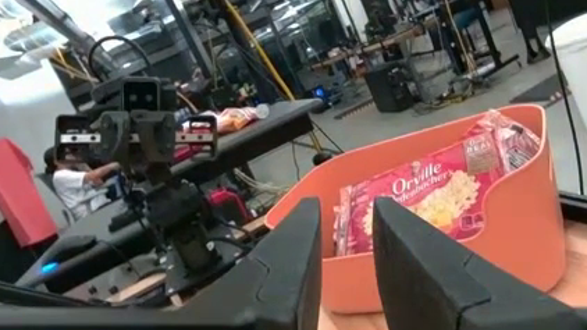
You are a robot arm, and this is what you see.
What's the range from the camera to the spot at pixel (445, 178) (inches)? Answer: In this image, the depth of the spot at pixel (445, 178) is roughly 16.7 in.
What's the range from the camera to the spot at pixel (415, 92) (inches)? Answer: In this image, the depth of the spot at pixel (415, 92) is roughly 183.2 in.
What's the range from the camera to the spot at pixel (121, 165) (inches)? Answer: In this image, the depth of the spot at pixel (121, 165) is roughly 21.2 in.
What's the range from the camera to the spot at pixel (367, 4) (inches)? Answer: In this image, the depth of the spot at pixel (367, 4) is roughly 193.7 in.
